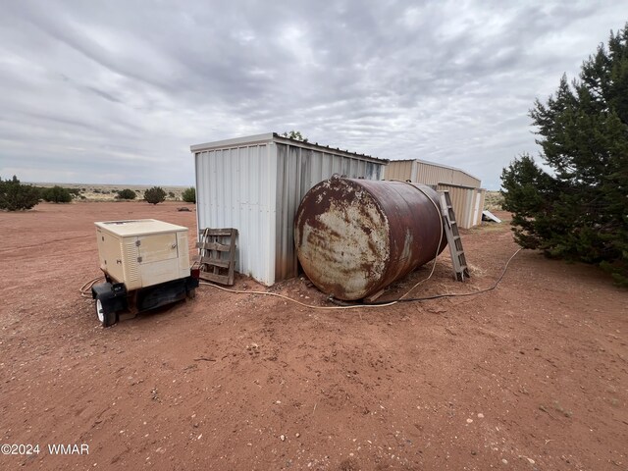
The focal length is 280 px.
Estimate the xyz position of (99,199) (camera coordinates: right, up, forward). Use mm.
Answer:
(-24866, 4154, 32719)

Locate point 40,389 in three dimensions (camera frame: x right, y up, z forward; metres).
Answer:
(-2.73, -1.53, 2.81)

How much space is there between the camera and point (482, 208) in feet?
57.3

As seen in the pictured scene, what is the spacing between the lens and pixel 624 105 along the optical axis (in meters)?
6.66

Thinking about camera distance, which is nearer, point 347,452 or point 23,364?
point 347,452

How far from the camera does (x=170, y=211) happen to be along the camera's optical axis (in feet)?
70.8

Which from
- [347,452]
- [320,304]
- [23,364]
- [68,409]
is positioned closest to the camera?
[347,452]

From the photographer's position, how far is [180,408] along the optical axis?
101 inches

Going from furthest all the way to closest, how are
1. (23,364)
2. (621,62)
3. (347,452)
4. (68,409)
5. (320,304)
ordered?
(621,62)
(320,304)
(23,364)
(68,409)
(347,452)

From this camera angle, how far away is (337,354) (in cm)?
338

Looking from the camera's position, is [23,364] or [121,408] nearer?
[121,408]

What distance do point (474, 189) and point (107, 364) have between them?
16871 millimetres

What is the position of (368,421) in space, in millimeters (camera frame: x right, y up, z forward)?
(468, -1598, 2424)

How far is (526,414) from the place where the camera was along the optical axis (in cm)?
252

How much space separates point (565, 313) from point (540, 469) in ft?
11.4

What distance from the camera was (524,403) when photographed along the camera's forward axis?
264cm

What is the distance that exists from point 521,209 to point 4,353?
10.3 m

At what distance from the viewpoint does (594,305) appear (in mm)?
4797

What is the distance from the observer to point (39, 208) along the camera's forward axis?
20.8 meters

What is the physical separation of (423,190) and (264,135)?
337cm

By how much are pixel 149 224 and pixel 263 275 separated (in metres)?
2.19

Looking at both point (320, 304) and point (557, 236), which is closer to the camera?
point (320, 304)

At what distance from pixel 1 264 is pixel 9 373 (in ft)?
19.1
